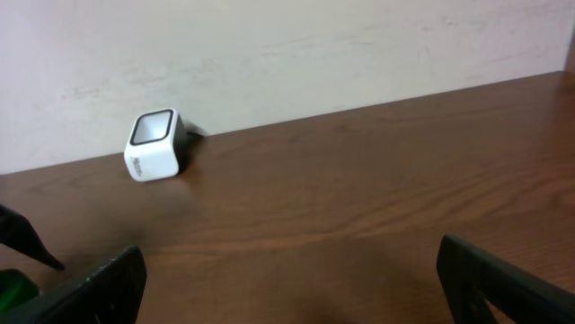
In terms of depth, which comes first from the camera: point (382, 202) or point (267, 163)?
Answer: From the camera's viewpoint, the closer of point (382, 202) and point (267, 163) is point (382, 202).
In terms of depth, which comes first from the camera: point (322, 211) or point (418, 137)?
Answer: From the camera's viewpoint, the closer of point (322, 211) and point (418, 137) is point (322, 211).
In terms of depth, which comes first from the camera: point (79, 193) or point (276, 174)?
Answer: From the camera's viewpoint, the closer of point (79, 193) and point (276, 174) is point (276, 174).
